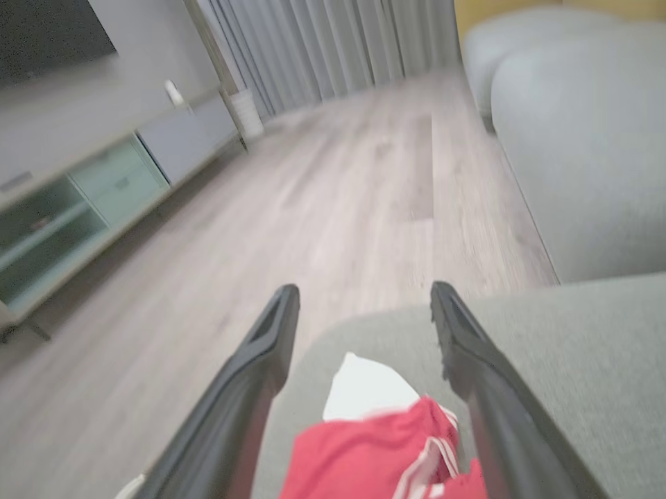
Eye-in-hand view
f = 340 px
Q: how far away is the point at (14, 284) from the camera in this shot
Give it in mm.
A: 1469 mm
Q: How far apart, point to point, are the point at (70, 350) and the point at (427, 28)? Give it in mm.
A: 3467 mm
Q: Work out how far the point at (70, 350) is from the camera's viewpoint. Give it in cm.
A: 127 cm
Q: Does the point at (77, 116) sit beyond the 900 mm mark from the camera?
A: Yes
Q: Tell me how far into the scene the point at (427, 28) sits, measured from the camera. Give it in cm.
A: 303 cm
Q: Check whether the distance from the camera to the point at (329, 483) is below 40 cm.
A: Yes
